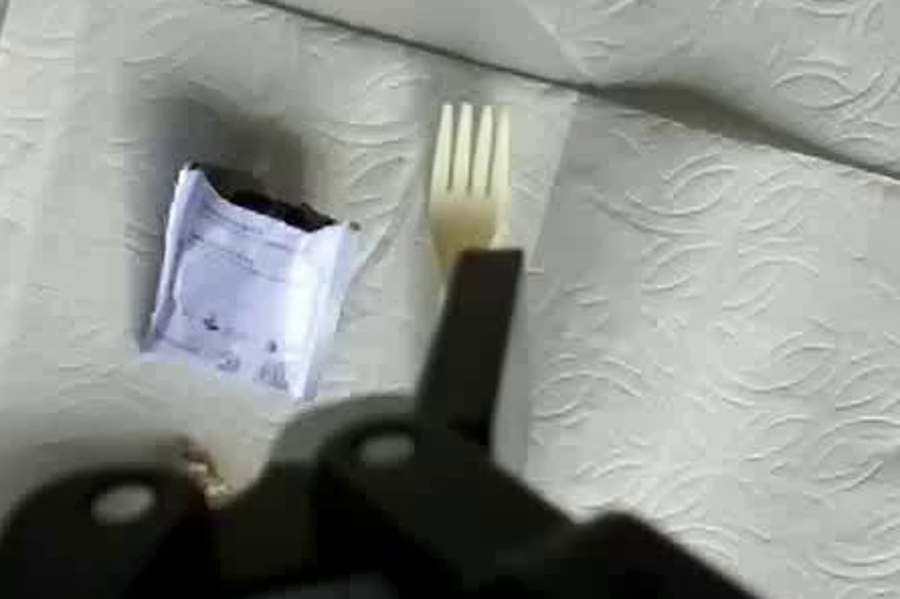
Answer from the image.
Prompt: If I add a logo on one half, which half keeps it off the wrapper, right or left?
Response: Right.

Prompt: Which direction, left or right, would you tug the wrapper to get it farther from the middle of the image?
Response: Left.

